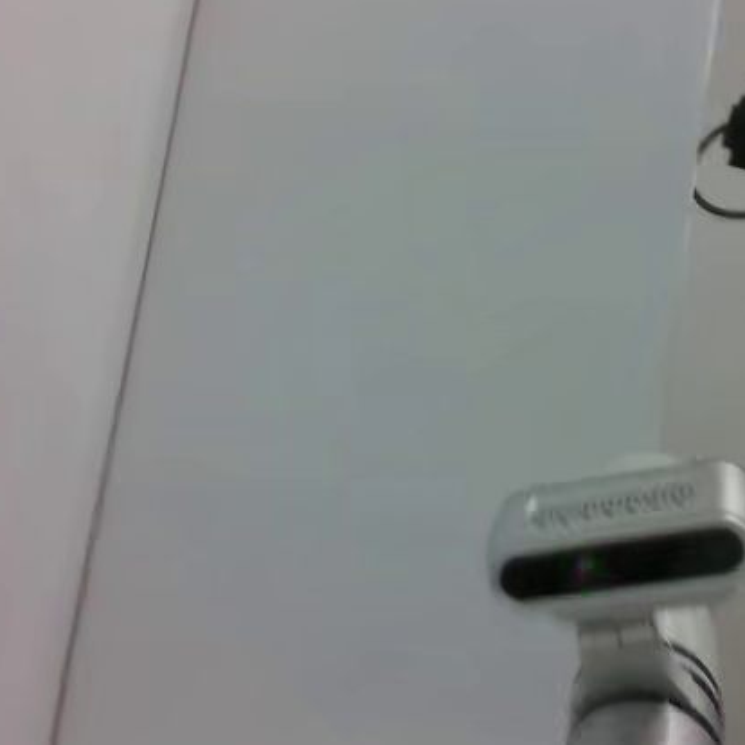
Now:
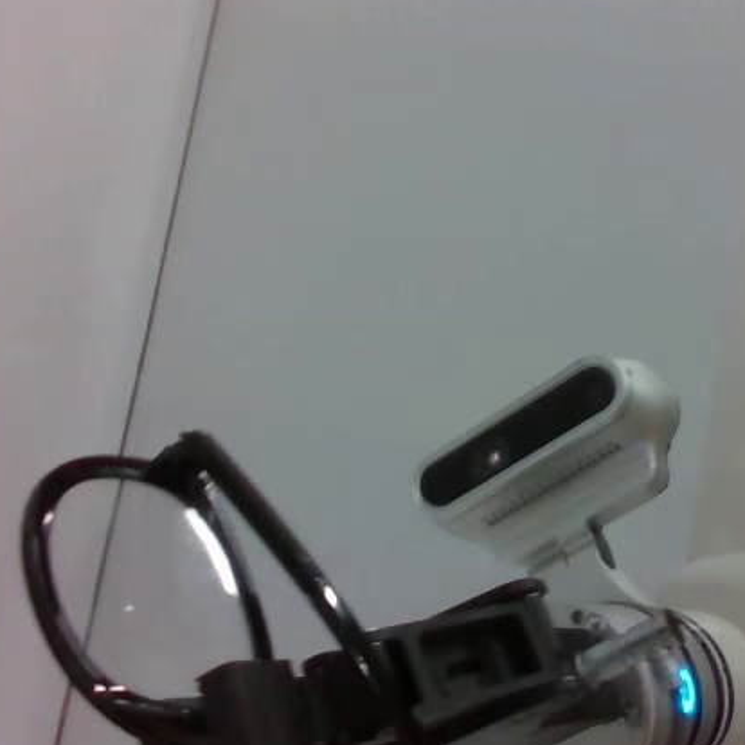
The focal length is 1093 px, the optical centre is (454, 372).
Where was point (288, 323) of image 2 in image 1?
[253, 400]
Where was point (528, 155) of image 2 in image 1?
[478, 235]
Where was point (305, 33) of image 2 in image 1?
[264, 123]
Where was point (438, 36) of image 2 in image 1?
[391, 124]
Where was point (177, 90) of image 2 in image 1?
[142, 182]
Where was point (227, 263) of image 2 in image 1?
[193, 344]
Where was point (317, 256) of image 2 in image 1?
[280, 335]
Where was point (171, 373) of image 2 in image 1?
[141, 451]
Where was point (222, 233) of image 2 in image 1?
[188, 315]
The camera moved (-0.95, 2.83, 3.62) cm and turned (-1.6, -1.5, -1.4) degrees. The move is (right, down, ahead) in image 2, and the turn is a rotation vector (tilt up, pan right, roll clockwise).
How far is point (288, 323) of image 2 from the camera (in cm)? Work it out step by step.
Same point in image 1: (253, 400)
Lens distortion: small
Corrected for the turn = (253, 400) rotated by (1.6, 1.5, 1.4) degrees = (282, 365)
Parallax in y = 365 − 323 = 42 px
Pixels from centre = 365 − 372 = -7 px
Depth = (focal length × move down − pixels from centre × move ahead) ÷ parallax = (1093 × 2.83 − (-7) × 3.62) ÷ 42 = (3093.19 − (-25.34)) ÷ 42 = 3118.53 ÷ 42 = 74.3 cm
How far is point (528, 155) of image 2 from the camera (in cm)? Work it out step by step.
Same point in image 1: (478, 235)
Lens distortion: small
Corrected for the turn = (478, 235) rotated by (1.6, 1.5, 1.4) degrees = (511, 205)
Parallax in y = 205 − 155 = 50 px
Pixels from centre = 205 − 372 = -167 px
Depth = (focal length × move down − pixels from centre × move ahead) ÷ parallax = (1093 × 2.83 − (-167) × 3.62) ÷ 50 = (3093.19 − (-604.54)) ÷ 50 = 3697.73 ÷ 50 = 74.0 cm
